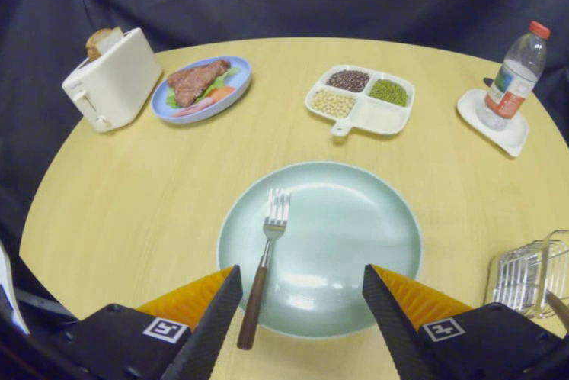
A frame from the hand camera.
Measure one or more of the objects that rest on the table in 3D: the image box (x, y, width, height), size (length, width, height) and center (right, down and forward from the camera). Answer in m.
- white divided dish: [305, 65, 110, 72], [0.154, 0.148, 0.021], [0.115, -0.133, 0.340] m

